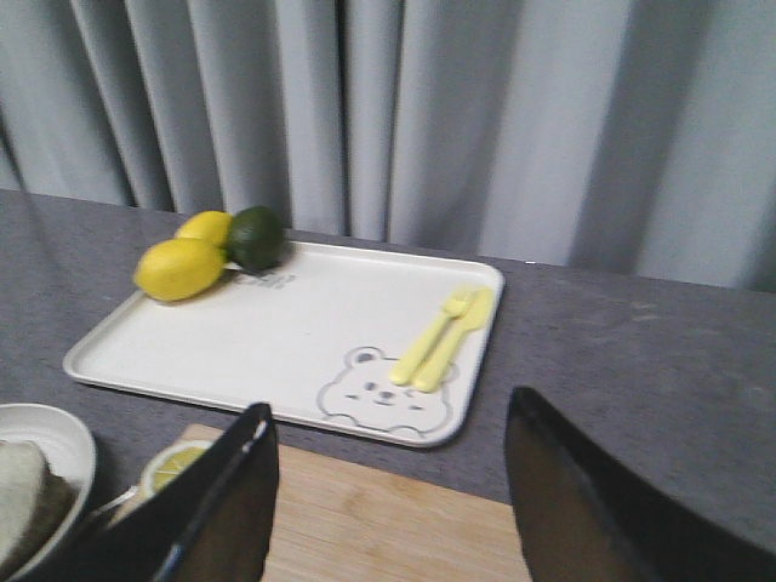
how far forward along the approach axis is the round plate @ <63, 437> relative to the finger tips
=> 29 cm
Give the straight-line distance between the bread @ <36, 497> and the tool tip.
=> 36 cm
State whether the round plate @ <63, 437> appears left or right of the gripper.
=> left
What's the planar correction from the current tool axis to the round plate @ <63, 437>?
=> left: 25 cm; down: 21 cm
